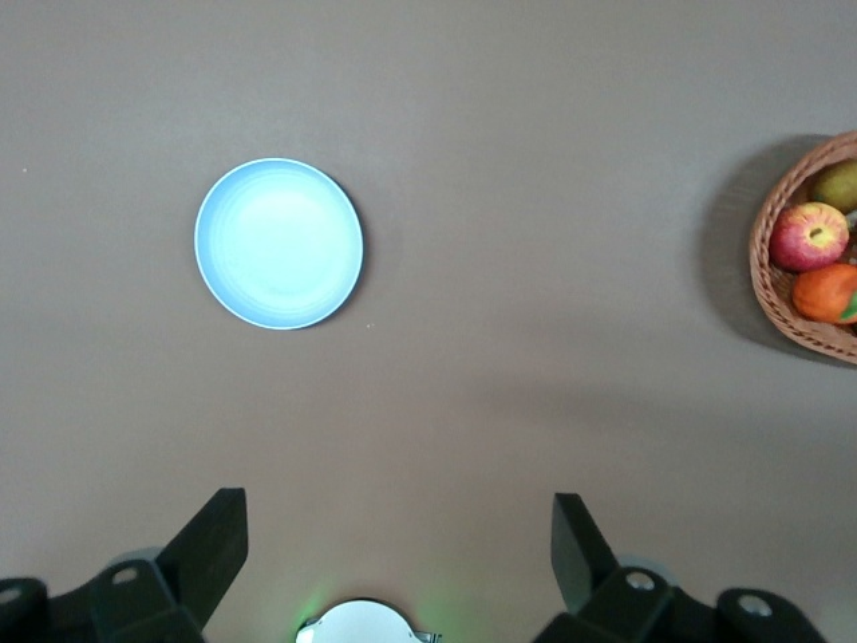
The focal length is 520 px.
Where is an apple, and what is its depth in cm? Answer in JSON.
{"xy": [808, 237], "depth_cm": 54.0}
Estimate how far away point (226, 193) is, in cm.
60.7
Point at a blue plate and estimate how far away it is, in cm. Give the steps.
Location: (279, 243)
Edges: (279, 158), (279, 328)
Size in the image = 328 - 158 = 170 px
Actual size ≈ 19.8 cm
Depth = focal length × actual size / size in the image = 520 × 19.8 / 170 = 60.6 cm
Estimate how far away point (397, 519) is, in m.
0.699
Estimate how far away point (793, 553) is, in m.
0.692
